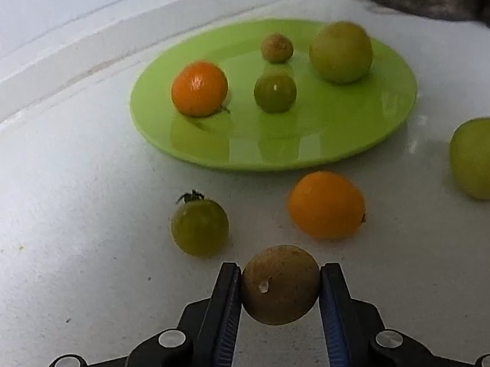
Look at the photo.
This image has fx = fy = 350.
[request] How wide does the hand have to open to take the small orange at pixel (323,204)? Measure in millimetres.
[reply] Roughly 36 mm.
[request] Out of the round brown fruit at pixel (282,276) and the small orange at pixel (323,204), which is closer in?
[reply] The round brown fruit.
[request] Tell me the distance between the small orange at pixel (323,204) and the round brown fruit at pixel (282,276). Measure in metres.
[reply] Roughly 0.059 m.
